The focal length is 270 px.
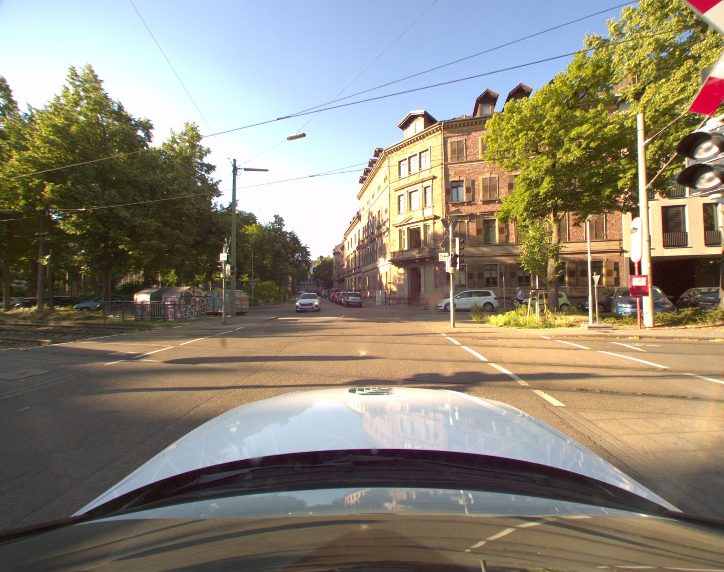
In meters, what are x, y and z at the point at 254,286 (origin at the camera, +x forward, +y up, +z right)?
(37.58, -0.25, -15.60)

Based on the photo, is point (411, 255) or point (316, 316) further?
point (411, 255)

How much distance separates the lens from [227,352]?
269 inches

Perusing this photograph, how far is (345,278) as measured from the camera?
5872 cm

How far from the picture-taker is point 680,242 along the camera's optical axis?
68.8 ft

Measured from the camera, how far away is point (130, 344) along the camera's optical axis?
8.27m

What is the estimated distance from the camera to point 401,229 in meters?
28.3

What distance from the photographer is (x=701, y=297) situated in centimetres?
1173

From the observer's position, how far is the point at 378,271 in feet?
110

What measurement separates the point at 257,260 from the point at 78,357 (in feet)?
129

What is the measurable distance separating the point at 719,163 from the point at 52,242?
30.2 meters

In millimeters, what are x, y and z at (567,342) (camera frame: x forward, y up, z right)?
(7511, -1588, 5555)

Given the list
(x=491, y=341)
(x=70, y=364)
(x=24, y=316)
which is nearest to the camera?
(x=70, y=364)

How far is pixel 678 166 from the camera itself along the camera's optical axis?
2510 millimetres

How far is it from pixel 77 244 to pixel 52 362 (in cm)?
1501

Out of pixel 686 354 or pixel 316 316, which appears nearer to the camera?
pixel 686 354

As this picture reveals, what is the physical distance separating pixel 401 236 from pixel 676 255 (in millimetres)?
21982

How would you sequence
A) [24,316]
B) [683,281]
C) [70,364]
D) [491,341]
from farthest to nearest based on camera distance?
[683,281], [24,316], [491,341], [70,364]

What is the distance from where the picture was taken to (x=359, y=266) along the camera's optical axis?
4388cm

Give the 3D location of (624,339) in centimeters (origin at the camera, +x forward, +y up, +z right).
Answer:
(797, -159, 756)

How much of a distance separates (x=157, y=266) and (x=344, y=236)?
3689 centimetres

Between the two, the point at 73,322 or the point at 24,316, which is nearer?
the point at 73,322

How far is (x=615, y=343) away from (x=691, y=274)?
2618 centimetres
